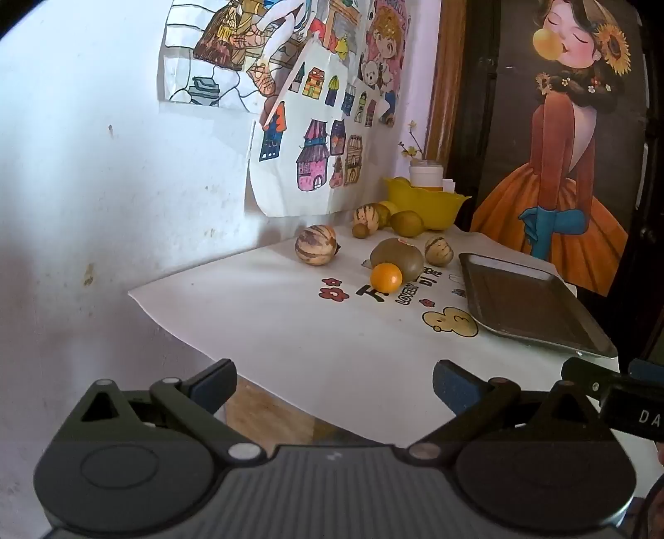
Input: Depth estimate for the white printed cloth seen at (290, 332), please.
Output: About 24.2 cm
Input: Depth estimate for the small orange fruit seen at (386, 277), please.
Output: About 32.8 cm
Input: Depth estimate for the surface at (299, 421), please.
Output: About 17.1 cm
